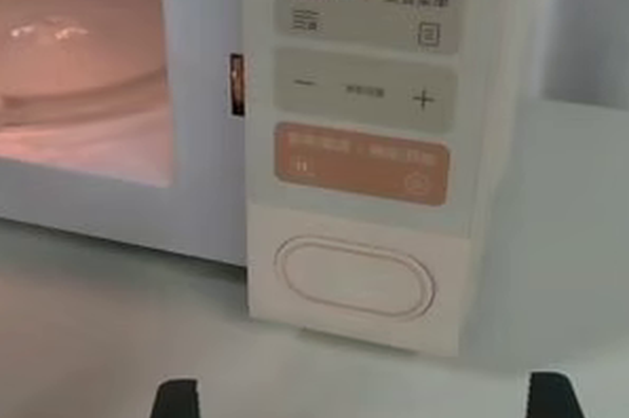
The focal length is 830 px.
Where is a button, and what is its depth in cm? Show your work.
Position in the image: (336, 273)
Edges: (275, 261), (434, 293)
Apparent size = sqrt((434 - 275)**2 + (293 - 261)**2) = 162 px
Real size ~ 5.8 cm
Distance = focal length * real size / apparent size = 830 * 5.8 / 162 = 29.7 cm
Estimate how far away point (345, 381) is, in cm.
30.9
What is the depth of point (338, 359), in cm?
31.8
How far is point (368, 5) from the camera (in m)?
0.251
